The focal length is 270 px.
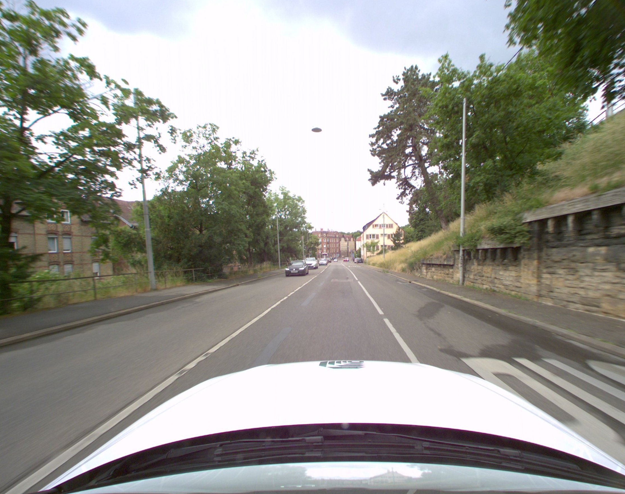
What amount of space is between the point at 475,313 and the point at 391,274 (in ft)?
55.1

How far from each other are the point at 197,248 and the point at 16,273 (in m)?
9.73

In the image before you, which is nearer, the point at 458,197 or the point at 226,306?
the point at 226,306

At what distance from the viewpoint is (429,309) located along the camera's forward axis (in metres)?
7.66

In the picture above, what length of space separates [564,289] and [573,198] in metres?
2.32

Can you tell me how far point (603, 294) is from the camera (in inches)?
218

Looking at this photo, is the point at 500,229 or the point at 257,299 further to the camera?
the point at 257,299

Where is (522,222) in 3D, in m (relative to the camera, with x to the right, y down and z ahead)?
(6.70, -0.77, 8.15)

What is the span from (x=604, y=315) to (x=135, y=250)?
21.3 meters

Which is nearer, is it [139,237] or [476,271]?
[476,271]

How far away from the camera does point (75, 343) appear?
5.82 m

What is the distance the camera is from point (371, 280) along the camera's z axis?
17475mm

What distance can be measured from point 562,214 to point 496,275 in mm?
3651

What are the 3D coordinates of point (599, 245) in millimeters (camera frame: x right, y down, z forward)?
(6677, -32, 5752)

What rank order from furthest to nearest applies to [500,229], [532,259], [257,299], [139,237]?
1. [139,237]
2. [257,299]
3. [500,229]
4. [532,259]

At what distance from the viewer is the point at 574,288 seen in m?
6.30

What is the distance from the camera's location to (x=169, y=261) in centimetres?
1671

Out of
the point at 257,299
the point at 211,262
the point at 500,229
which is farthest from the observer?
the point at 211,262

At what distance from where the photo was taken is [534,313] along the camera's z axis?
6275 millimetres

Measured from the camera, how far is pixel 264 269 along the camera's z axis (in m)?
32.9

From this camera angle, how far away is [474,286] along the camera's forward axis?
1124 centimetres

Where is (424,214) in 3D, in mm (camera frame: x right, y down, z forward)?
(27568, -7808, 65079)

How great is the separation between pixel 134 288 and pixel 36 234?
26.9 metres
